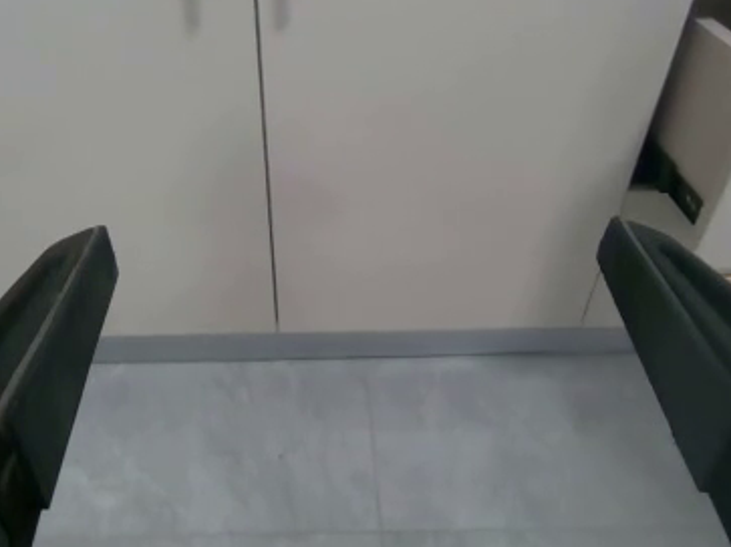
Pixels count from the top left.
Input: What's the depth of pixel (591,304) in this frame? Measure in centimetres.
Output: 87.2 cm.
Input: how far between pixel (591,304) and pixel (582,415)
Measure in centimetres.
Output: approx 15.9 cm
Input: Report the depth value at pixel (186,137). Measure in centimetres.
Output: About 65.1 cm from the camera.
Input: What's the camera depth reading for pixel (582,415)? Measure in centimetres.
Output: Estimated at 91.3 cm.
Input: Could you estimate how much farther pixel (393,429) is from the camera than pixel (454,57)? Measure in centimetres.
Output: Roughly 26.1 cm.
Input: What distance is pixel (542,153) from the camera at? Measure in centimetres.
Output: Close to 70.9 cm.
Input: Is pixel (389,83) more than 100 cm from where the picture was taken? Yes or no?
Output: No
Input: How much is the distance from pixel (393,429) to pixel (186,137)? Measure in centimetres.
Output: 47.7 cm
